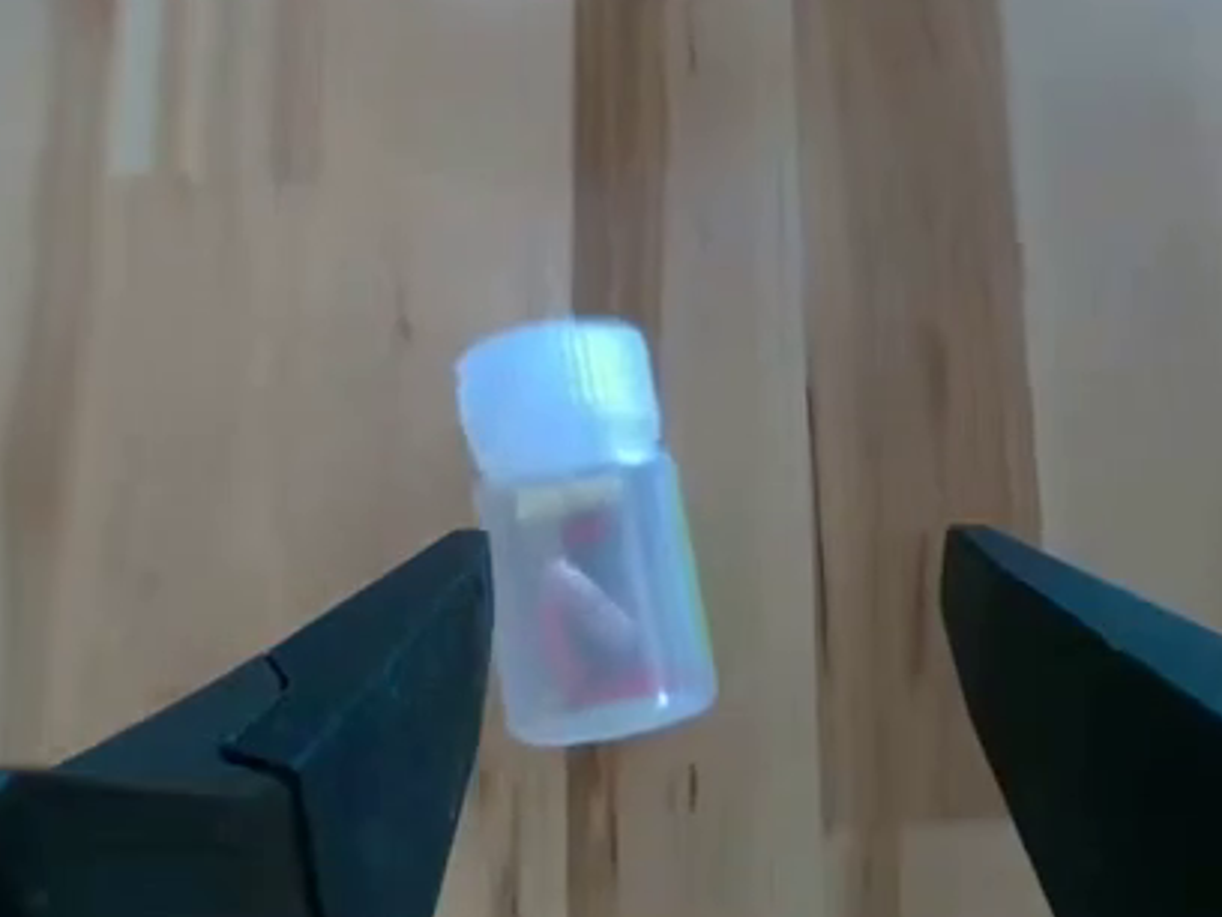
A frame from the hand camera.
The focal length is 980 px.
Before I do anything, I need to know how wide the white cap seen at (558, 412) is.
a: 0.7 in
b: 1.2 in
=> b: 1.2 in
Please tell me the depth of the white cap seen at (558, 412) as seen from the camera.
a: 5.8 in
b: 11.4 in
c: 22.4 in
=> a: 5.8 in
